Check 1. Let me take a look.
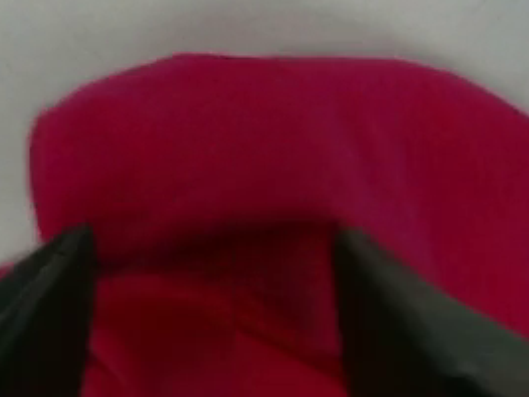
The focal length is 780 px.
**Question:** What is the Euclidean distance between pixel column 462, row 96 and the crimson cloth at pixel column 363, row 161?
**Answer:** Around 0.04 meters, point to point.

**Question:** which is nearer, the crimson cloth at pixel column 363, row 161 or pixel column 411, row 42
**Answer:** The crimson cloth at pixel column 363, row 161 is in front.

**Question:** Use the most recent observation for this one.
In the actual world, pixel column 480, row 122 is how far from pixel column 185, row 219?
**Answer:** Close to 0.10 meters.

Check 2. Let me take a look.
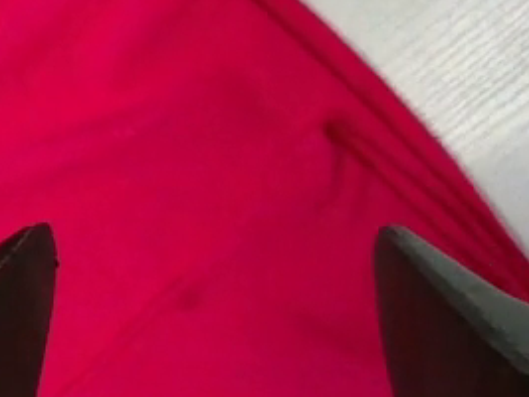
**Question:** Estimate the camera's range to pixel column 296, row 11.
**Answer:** Around 0.25 meters.

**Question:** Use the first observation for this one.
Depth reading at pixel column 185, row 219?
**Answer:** Looks like 0.18 meters.

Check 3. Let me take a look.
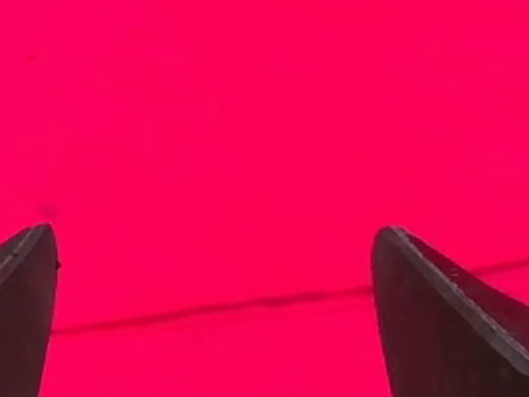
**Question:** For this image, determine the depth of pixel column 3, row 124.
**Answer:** It's roughly 0.33 meters from the lens.

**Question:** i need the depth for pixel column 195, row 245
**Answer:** Close to 0.33 meters.

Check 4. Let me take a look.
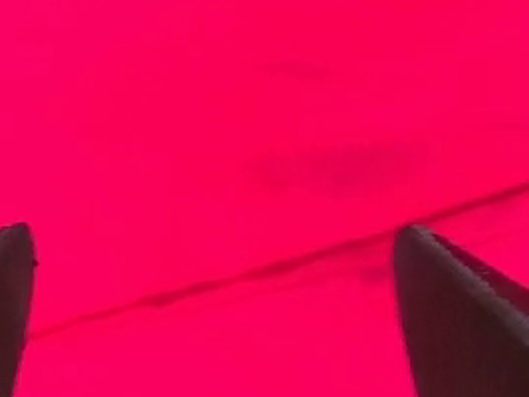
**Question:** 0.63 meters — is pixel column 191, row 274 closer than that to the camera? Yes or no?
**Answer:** yes

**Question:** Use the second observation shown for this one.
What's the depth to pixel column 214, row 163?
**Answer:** It's about 0.27 meters away.

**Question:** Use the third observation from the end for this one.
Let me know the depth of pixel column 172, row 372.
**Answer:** 0.28 meters or so.

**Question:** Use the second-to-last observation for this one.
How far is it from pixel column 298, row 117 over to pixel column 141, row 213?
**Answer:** Roughly 0.08 meters in a straight line.

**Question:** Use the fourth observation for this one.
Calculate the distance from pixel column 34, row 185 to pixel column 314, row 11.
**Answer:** My estimate is 0.11 meters.

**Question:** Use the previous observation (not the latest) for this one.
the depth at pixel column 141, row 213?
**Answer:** About 0.33 meters from the camera.

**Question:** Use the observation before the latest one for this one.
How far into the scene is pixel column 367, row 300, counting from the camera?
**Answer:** That's 0.33 meters.

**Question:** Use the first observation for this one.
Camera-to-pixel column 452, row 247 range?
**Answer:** About 0.23 meters.

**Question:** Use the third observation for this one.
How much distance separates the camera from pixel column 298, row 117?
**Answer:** 0.32 meters, roughly.

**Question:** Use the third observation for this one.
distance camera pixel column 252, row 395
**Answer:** Roughly 0.34 meters from the viewpoint.

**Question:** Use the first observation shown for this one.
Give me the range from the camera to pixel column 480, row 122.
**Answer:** Somewhere near 0.23 meters.

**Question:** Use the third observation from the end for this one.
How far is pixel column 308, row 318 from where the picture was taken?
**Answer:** It's about 0.26 meters away.

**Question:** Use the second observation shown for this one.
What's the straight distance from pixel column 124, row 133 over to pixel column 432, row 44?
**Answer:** approx 0.11 meters

